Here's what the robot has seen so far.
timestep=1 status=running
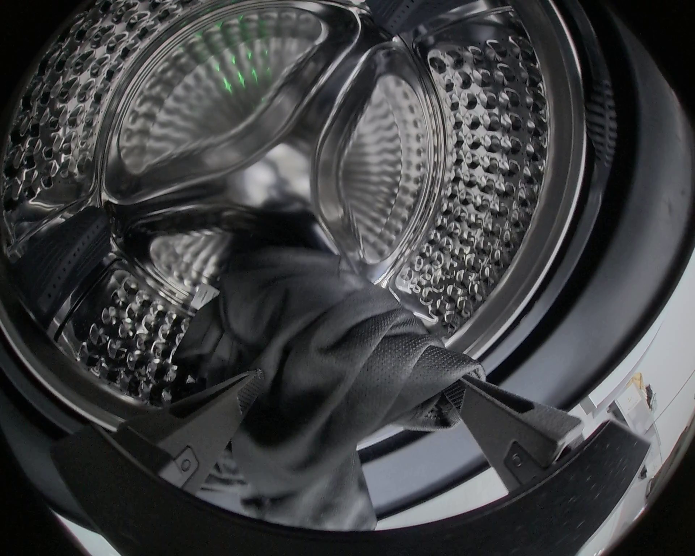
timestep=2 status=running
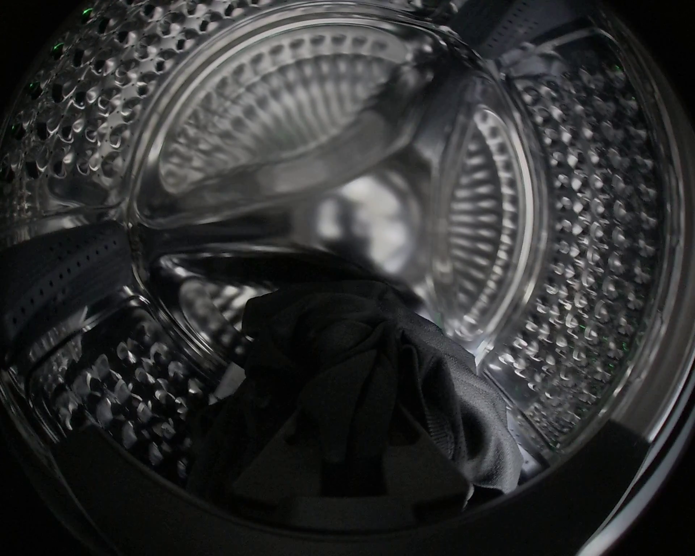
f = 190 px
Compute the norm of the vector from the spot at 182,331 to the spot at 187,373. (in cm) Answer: 4.9 cm
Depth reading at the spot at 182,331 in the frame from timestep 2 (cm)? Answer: 17.2 cm
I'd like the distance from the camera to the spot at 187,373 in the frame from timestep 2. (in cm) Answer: 16.2 cm
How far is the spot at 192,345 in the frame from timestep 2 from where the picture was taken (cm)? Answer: 17.7 cm
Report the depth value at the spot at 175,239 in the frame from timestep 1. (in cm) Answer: 18.5 cm
